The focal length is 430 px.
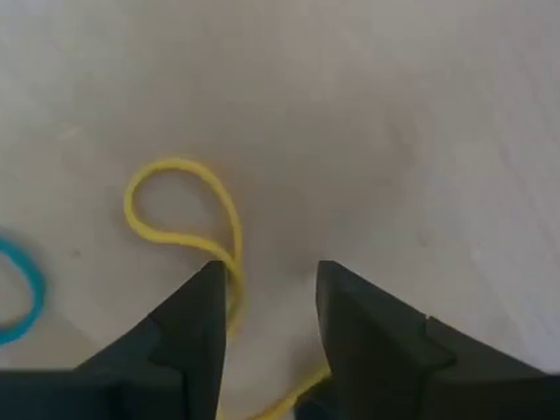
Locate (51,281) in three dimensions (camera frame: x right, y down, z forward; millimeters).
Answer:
(-56, 17, 99)

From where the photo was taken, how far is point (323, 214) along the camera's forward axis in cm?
10.7

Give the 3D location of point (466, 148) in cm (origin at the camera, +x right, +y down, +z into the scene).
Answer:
(4.3, -1.5, 10.8)

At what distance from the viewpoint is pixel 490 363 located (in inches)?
2.54

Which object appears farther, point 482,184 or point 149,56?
point 482,184

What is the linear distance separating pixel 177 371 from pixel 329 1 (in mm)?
76

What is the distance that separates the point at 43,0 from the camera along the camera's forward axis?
0.077 metres

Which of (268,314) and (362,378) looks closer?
(362,378)

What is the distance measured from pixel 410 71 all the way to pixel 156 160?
0.059m

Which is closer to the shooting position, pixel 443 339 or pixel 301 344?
pixel 443 339

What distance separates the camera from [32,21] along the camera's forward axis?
0.078 meters

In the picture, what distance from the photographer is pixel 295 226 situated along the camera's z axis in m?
0.107

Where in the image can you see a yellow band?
(182, 219)

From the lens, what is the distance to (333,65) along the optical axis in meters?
0.094

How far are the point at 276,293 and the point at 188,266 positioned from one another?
0.024 m

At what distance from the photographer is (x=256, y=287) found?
0.111 meters

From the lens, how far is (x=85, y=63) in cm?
8.3

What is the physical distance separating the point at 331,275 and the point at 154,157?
4.7cm
